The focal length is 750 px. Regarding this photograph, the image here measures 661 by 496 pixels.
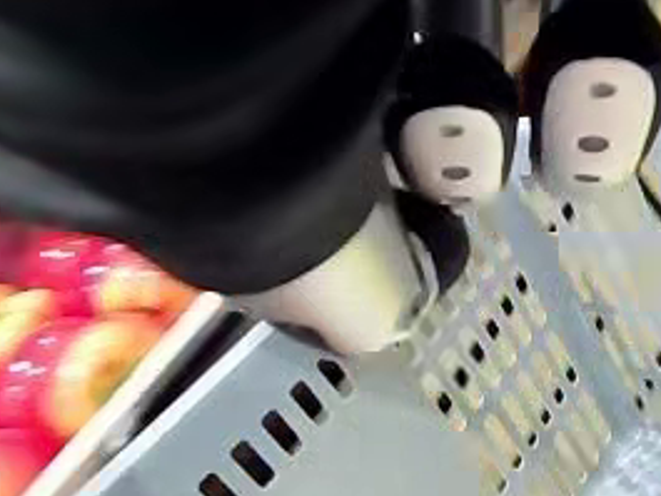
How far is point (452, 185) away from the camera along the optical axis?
111mm

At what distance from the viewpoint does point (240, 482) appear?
24.5cm

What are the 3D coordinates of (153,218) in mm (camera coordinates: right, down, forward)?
(-16, -3, 74)

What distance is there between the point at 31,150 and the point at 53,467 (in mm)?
466

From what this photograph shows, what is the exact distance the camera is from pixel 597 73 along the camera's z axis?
0.095 meters

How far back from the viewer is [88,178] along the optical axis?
0.227 feet

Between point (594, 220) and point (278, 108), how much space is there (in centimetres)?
25.3

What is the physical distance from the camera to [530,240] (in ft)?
1.047

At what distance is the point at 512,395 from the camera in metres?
0.323

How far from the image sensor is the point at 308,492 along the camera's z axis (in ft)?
0.857

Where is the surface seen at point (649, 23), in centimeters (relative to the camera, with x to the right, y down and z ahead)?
(4.3, -3.1, 9.6)

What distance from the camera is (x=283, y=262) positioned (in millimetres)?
87

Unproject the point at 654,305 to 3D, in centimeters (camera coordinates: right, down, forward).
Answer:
(13.6, 2.4, 30.0)

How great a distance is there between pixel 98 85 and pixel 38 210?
0.071ft

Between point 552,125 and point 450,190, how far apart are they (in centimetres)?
1.8

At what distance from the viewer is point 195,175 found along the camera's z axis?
2.74 inches
